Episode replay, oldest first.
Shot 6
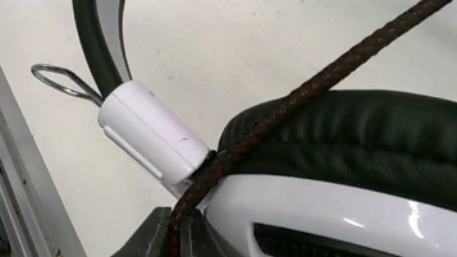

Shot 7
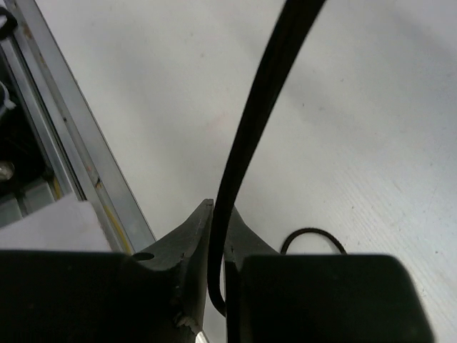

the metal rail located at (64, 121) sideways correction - 16.8 centimeters to the left
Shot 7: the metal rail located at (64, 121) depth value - 29.3 centimeters
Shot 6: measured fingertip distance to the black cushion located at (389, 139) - 6.8 centimeters
